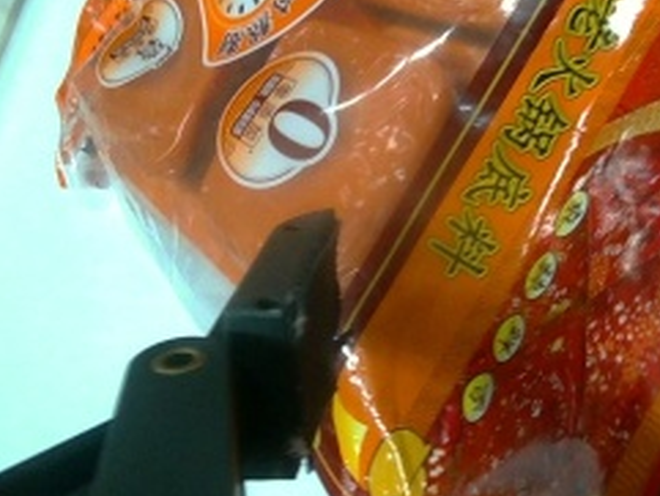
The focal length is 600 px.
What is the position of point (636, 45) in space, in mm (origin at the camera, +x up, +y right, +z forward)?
(37, 55, 101)

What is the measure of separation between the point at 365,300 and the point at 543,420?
0.041m

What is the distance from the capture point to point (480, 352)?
105mm

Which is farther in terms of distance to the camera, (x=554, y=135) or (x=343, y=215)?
(x=343, y=215)

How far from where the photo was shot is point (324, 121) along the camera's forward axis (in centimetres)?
13.5

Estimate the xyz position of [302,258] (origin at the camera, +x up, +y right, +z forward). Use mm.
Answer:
(-2, -4, 90)

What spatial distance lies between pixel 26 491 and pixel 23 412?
0.178 m

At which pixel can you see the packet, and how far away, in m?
(584,179), 0.100 m

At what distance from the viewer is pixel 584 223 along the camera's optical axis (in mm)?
98

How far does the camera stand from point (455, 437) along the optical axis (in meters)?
0.103

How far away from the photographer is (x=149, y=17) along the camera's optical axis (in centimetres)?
19.3

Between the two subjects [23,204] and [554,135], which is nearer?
[554,135]

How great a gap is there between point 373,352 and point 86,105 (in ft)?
0.464

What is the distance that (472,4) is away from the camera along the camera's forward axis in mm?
120

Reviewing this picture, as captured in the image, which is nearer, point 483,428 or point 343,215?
point 483,428

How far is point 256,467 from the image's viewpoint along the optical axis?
0.082m

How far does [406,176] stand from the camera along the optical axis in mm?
120

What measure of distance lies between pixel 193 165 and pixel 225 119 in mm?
16
